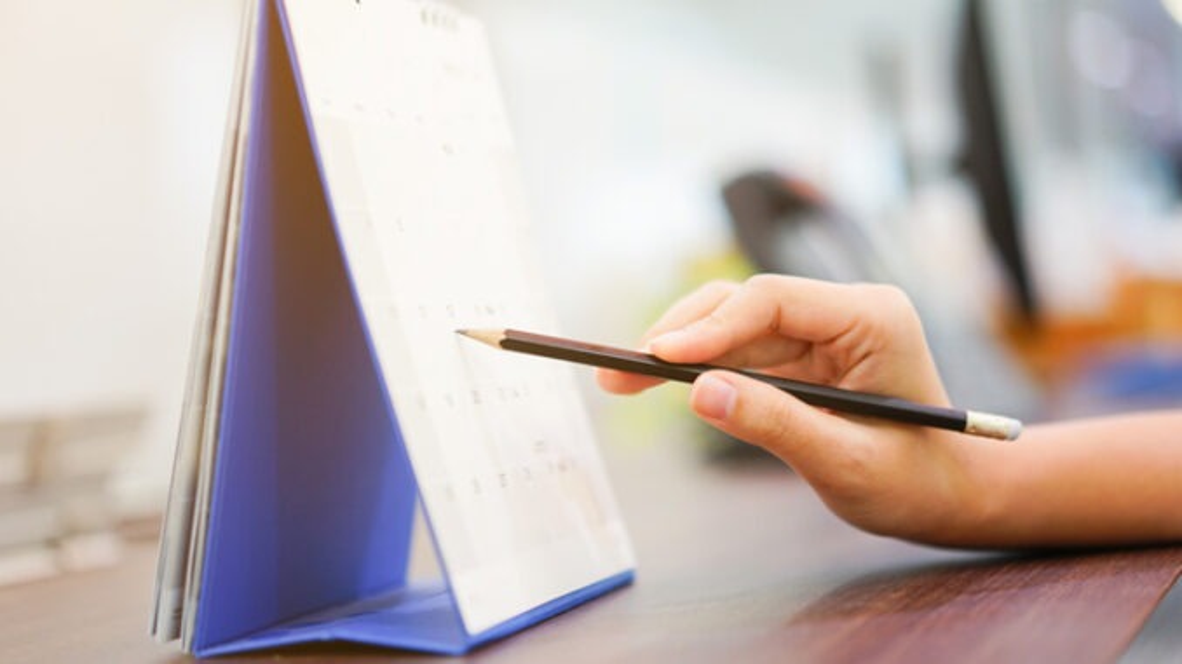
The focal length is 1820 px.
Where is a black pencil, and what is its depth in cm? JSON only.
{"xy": [792, 387], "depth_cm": 56.7}
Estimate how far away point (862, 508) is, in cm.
59.6
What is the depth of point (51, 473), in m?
0.784
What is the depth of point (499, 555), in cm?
54.2
